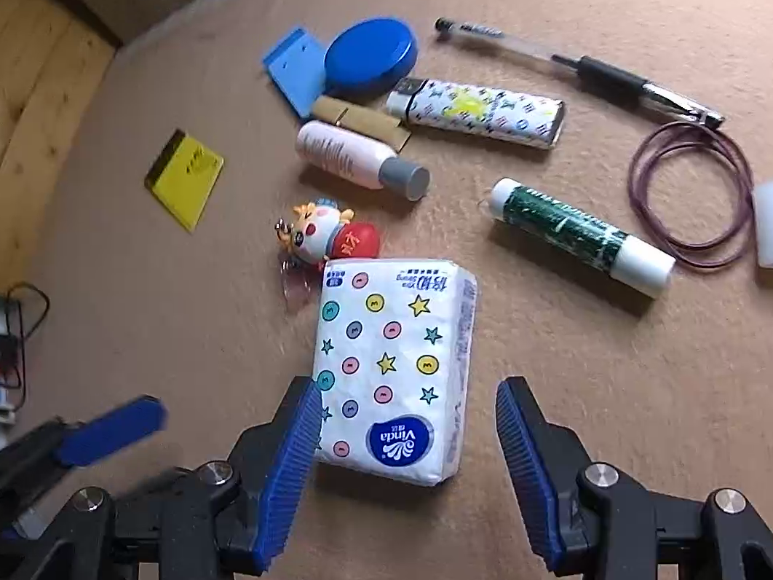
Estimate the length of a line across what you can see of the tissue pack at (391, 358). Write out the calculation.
Actual size ≈ 7.3 cm
Edges: (381, 476), (401, 260)
Size in the image = sqrt((401 - 381)^2 + (476 - 260)^2) = 217 px
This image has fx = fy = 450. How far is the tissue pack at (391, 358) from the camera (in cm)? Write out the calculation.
Depth = focal length * actual size / size in the image = 450 * 7.3 / 217 = 15.1 cm
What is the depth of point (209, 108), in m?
0.295
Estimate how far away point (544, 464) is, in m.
0.079
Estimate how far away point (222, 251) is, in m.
0.242
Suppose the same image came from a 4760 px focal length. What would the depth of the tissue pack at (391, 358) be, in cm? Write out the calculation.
Depth = focal length * actual size / size in the image = 4760 * 7.3 / 217 = 160.1 cm
